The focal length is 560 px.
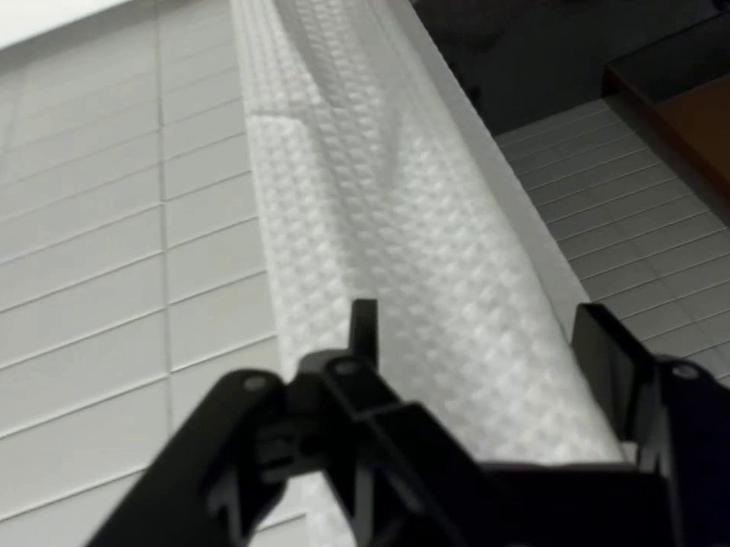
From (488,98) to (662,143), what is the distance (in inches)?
20.77

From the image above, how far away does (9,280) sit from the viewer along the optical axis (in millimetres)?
589

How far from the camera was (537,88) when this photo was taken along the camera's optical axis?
1744 mm

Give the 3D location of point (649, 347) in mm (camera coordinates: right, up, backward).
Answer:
(703, -184, -1362)

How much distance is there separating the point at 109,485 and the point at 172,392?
82 millimetres

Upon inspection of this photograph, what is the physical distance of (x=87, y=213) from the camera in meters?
0.616

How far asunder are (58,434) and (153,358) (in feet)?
0.311

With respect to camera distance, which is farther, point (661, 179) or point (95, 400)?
point (661, 179)

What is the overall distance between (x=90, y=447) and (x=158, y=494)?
17.14 inches

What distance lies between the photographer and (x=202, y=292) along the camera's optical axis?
522 millimetres

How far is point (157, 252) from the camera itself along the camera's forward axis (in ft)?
1.843

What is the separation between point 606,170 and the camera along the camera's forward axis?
166.2 centimetres

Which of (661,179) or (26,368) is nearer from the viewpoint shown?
(26,368)

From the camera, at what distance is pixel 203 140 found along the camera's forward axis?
0.639 m

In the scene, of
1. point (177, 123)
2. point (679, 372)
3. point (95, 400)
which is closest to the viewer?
point (679, 372)

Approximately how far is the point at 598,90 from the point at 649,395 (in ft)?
6.235

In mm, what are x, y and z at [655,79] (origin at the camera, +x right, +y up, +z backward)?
(857, 574, -1628)

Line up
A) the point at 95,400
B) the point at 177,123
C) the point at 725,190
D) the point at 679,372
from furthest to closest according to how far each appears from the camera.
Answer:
the point at 725,190, the point at 177,123, the point at 95,400, the point at 679,372

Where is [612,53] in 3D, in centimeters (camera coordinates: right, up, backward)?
(75.5, 67.2, -168.4)

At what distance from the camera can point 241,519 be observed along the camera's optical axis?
10.1 cm

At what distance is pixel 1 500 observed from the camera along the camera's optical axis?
0.450m

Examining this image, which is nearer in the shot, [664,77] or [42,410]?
[42,410]

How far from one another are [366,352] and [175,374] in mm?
391
